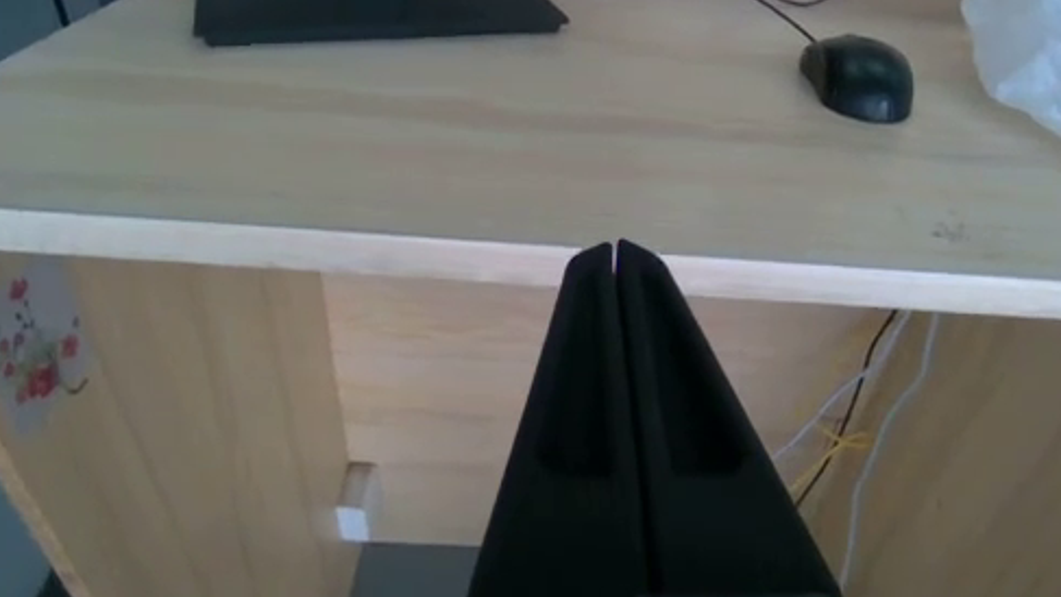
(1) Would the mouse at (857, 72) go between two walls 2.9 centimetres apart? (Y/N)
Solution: N
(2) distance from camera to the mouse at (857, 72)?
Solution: approx. 39.4 centimetres
